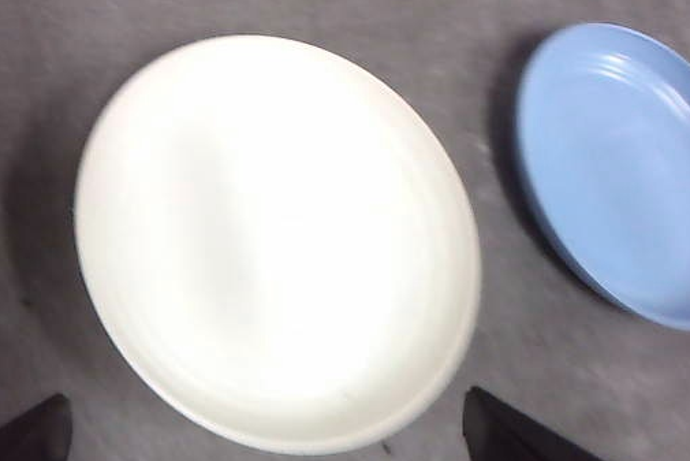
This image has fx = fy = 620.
Q: How long would a straight line from the white plate at (273, 238) to the blue plate at (615, 163) be? (in inches) Roughly is fine. Just the number.
A: 10
Q: distance camera the blue plate at (615, 163)
(in inches) Roughly is fine. Just the number.
A: 16
Q: Determine whether the white plate at (273, 238) is narrower than 3 inches. Write 1 for yes and 0 for no.
A: 0
Q: What's the z-distance of the white plate at (273, 238) from the camera? (in inches) Roughly is fine. Just the number.
A: 13
